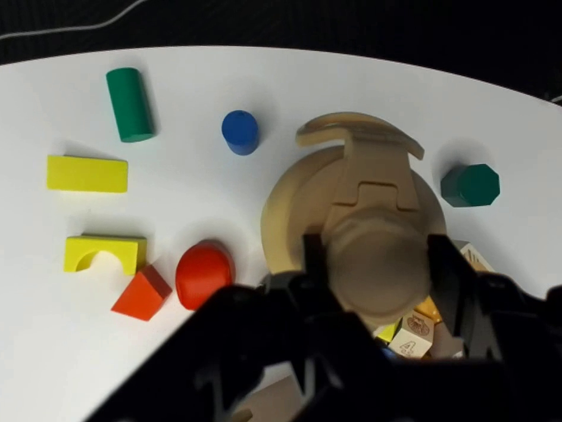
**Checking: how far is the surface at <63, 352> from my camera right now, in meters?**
About 0.413 m.

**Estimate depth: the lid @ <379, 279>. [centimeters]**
15.7 cm.

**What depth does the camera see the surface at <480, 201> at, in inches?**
15.1 in or so.

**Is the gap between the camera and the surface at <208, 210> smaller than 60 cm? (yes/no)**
yes

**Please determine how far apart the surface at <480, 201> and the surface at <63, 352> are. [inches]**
About 16.0 in, straight-line.

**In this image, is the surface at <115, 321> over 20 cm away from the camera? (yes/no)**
yes

